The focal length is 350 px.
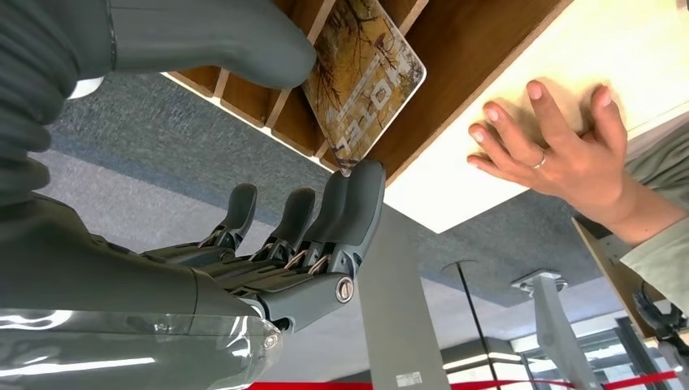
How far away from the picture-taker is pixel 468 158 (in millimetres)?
383

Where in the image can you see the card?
(366, 77)

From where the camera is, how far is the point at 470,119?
345 mm
